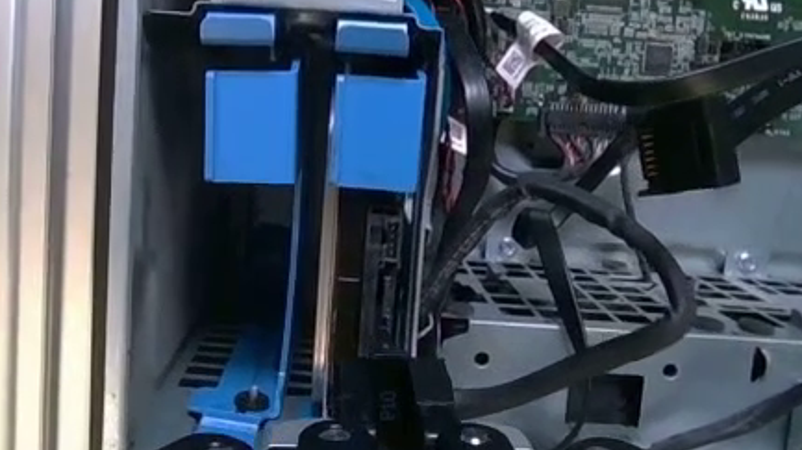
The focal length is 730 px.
1. From this photo, how wide is the connector at (684, 139), in cm?
1.4 cm
2. Camera distance of the green circuit board?
Options: 29.8 cm | 14.5 cm
29.8 cm
3. What's the distance to the connector at (684, 139) from the camera position?
Options: 3.8 cm | 6.5 cm | 11.1 cm
11.1 cm
